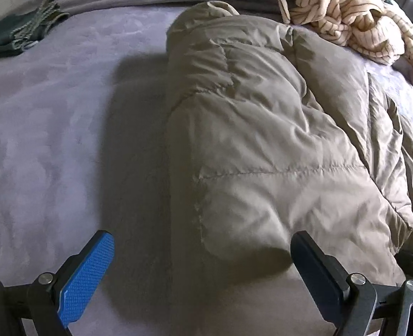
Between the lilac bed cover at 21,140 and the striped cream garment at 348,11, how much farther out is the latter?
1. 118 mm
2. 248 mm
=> 1
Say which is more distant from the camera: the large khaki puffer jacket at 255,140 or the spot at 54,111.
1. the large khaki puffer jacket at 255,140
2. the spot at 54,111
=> 2
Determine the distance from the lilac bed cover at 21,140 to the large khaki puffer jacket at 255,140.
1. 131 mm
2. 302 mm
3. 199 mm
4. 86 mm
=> 2
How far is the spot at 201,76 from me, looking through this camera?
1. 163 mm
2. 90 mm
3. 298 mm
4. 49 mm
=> 1
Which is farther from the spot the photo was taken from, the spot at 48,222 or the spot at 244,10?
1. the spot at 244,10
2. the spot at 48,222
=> 1
